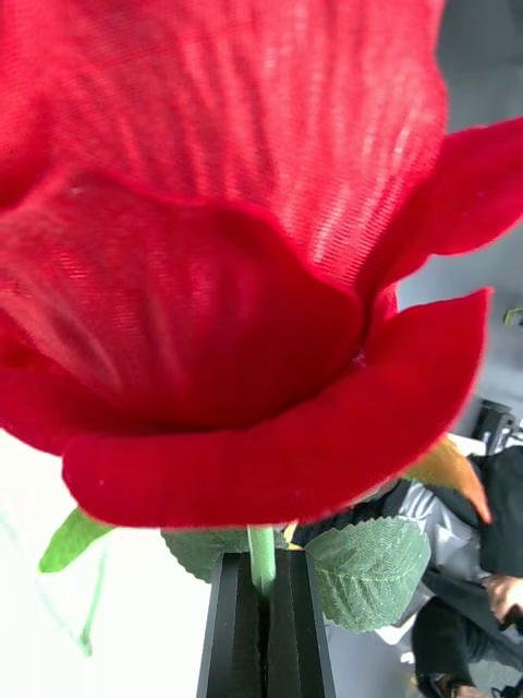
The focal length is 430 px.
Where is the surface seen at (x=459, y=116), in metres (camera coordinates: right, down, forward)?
(0.948, -1.093, 1.976)

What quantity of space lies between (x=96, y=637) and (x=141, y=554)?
8.1 cm

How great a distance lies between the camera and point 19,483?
249mm

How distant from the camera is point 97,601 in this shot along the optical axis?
1.004 feet

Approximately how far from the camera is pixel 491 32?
6.421 feet

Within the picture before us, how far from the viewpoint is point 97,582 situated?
11.95 inches

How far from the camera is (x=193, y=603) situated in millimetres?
270

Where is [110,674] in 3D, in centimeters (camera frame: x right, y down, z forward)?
(-10.2, 22.7, 29.7)

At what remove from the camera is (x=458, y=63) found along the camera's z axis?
73.13 inches

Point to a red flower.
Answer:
[218, 252]

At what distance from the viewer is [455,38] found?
179.9cm

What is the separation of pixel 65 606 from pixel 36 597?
2.7cm

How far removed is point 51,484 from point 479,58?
2504mm

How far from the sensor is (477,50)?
75.90 inches
